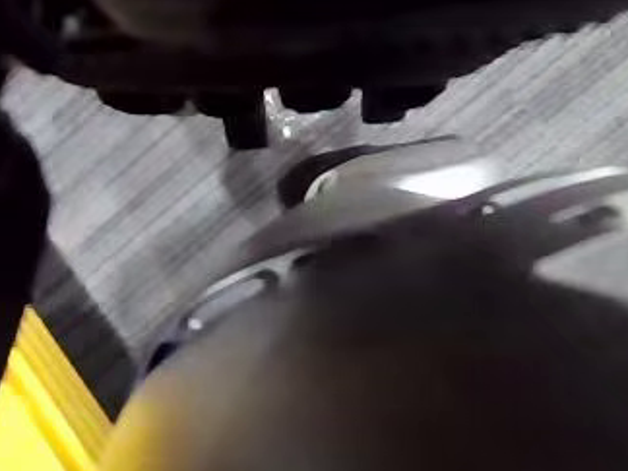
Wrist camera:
<question>distance camera the point at [382, 254]</question>
<answer>~16.9 centimetres</answer>
<question>I need to know if the point at [276, 425] is closer than 20 centimetres to the camera.</question>
<answer>yes</answer>
<question>how far away is the point at [305, 425] from the camera in this shot</question>
<answer>~8.4 centimetres</answer>
<question>At what distance from the camera does the point at [68, 148] appear?</question>
<answer>~63.9 centimetres</answer>
<question>Quick one: depth of the point at [485, 274]?</question>
<answer>~13.0 centimetres</answer>
<question>is the point at [233, 57] closer than 10 centimetres to the camera</question>
<answer>yes</answer>
<question>Guess how far the point at [557, 316] is from the lens.</question>
<answer>~10.7 centimetres</answer>
